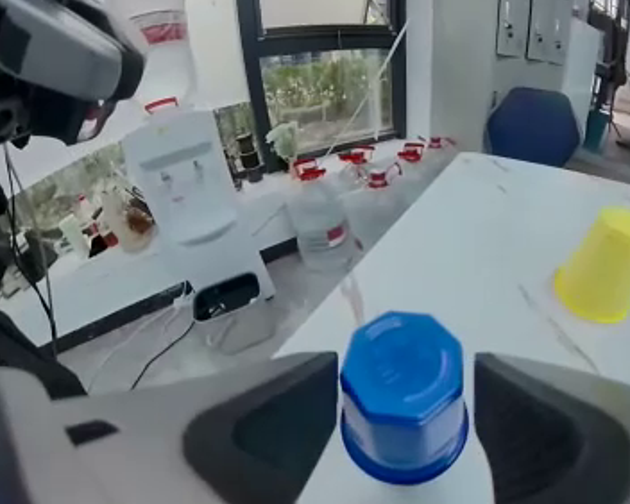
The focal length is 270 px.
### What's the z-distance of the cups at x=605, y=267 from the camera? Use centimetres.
12.1 cm

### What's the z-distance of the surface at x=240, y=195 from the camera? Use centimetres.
138.7 cm

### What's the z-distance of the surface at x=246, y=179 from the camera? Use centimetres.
150.4 cm

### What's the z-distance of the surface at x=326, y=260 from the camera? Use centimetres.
137.1 cm

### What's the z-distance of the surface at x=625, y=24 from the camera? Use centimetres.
155.3 cm

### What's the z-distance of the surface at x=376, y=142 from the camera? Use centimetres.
171.7 cm

